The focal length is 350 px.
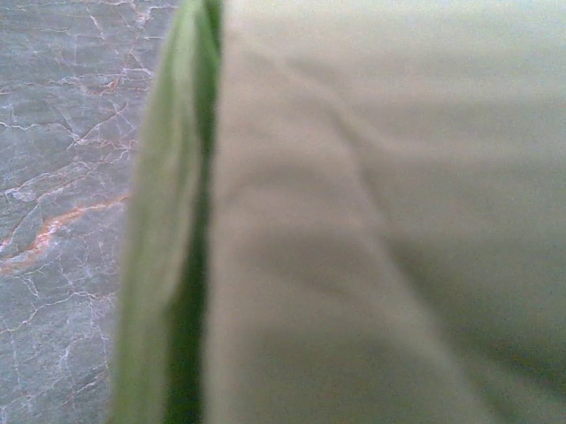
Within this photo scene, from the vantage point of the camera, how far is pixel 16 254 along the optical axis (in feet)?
0.59

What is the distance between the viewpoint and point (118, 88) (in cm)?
24.7

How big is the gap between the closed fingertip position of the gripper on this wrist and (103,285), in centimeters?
13.8

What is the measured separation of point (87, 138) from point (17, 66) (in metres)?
0.06

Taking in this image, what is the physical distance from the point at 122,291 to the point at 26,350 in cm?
4.9

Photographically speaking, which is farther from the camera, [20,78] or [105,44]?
[105,44]

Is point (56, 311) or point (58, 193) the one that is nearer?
point (56, 311)

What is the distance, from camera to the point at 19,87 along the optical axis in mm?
216

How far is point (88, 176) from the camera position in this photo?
21.2 centimetres

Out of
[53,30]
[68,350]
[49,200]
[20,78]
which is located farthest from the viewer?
[53,30]

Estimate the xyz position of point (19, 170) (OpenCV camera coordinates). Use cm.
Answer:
(-14.7, -2.4, 19.6)

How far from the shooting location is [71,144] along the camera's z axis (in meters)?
0.21

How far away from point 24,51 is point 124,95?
0.214ft

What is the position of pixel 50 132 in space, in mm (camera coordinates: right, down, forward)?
(-141, -50, 213)

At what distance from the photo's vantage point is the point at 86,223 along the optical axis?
20.0 centimetres

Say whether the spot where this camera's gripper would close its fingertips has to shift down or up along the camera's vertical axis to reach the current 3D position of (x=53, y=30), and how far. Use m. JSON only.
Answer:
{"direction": "up", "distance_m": 0.164}

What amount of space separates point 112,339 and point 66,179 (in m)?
0.10

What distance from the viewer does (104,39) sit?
25.9cm

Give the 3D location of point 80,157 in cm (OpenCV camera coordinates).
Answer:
(-12.3, -3.4, 21.4)

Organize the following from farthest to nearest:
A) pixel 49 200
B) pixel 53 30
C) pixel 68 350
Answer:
1. pixel 53 30
2. pixel 49 200
3. pixel 68 350

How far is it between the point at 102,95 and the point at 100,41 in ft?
0.17

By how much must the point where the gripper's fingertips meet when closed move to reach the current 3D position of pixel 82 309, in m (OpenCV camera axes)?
(-0.104, 0.016, 0.088)

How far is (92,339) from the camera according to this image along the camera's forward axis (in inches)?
7.01

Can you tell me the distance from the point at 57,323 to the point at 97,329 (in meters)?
0.02

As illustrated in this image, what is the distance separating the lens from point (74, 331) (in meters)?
0.18

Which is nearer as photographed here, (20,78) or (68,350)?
(68,350)
